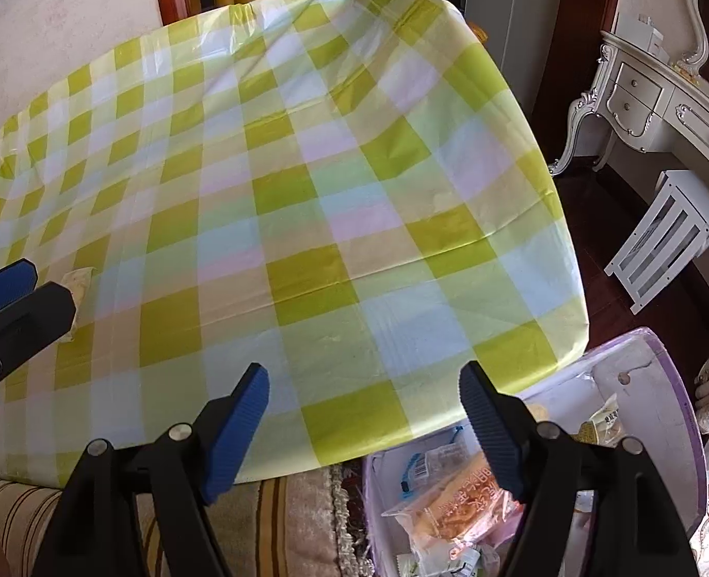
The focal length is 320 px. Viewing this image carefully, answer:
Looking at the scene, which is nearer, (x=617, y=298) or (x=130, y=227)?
(x=130, y=227)

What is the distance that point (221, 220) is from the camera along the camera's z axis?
0.865 feet

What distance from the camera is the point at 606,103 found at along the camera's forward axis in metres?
0.789

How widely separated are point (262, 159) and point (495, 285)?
0.258 m

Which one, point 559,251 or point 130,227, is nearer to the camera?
point 559,251

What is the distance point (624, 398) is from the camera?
0.252 metres

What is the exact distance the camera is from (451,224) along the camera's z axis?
246mm

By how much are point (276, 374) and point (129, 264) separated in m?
0.186

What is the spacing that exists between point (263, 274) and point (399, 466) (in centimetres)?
21.4

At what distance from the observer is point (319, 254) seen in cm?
23.7

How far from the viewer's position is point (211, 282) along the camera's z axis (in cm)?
22.7

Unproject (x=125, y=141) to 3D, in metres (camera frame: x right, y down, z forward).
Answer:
(-0.357, -0.225, 0.358)

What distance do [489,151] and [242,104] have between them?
327mm

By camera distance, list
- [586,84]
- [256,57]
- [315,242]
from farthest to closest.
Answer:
[586,84]
[256,57]
[315,242]

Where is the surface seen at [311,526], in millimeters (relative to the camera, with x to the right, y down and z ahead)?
(-25, 133, 141)

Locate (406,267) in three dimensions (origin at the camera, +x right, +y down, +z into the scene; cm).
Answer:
(3.8, -1.5, 22.8)

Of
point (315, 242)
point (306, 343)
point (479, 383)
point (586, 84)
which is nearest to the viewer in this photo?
point (479, 383)

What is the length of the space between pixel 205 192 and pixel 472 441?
361 mm

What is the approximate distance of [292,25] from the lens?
36.9 centimetres

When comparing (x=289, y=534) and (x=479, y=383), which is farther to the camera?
(x=289, y=534)

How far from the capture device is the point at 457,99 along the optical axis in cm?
23.3

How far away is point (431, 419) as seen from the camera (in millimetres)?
172

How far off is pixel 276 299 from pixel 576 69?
1.546 meters
